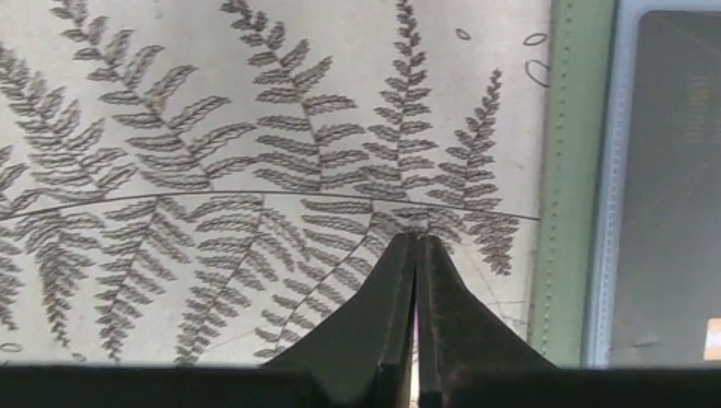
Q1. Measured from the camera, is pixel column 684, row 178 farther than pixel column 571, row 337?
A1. No.

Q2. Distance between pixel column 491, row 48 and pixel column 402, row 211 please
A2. ~42 mm

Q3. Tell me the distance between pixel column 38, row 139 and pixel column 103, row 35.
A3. About 29 mm apart.

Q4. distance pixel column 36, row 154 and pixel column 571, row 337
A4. Around 133 mm, point to point.

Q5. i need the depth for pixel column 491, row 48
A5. Approximately 138 mm.

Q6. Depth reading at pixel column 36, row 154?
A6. It's roughly 152 mm from the lens.

